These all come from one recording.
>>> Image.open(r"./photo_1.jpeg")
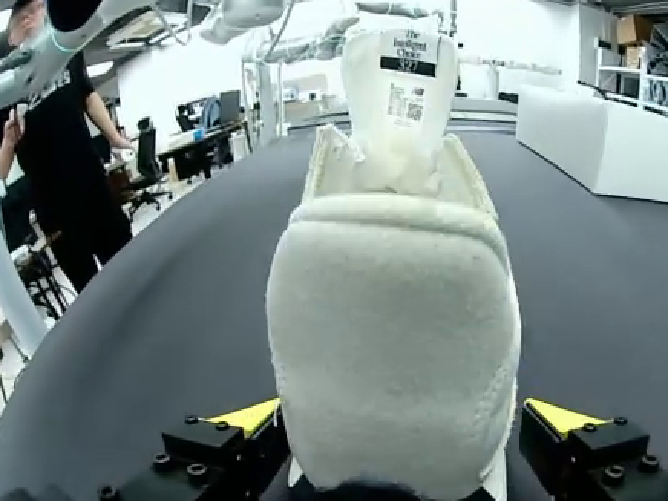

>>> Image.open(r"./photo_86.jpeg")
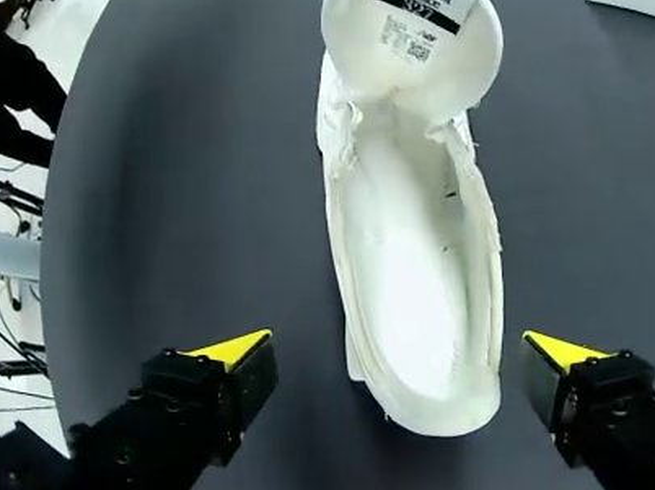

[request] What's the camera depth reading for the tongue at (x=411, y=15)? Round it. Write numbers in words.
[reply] ten centimetres
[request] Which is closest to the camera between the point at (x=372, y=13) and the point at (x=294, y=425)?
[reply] the point at (x=372, y=13)
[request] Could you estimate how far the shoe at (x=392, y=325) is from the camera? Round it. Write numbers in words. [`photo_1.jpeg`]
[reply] seven centimetres
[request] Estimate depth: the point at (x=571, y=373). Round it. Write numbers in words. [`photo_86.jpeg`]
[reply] seven centimetres
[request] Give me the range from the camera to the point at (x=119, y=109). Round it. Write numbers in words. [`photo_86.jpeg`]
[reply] thirty-one centimetres
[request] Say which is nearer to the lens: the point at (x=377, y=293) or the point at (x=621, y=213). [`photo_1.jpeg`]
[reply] the point at (x=377, y=293)
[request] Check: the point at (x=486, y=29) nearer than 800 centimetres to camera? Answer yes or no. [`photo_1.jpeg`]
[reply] yes
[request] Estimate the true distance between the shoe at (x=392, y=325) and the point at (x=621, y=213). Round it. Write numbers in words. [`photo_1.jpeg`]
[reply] forty-one centimetres
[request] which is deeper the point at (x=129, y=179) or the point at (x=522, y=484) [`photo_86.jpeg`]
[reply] the point at (x=129, y=179)
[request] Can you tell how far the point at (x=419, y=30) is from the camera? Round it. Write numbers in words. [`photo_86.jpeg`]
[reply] ten centimetres
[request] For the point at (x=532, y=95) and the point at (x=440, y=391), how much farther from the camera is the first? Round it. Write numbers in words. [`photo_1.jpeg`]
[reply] forty-five centimetres
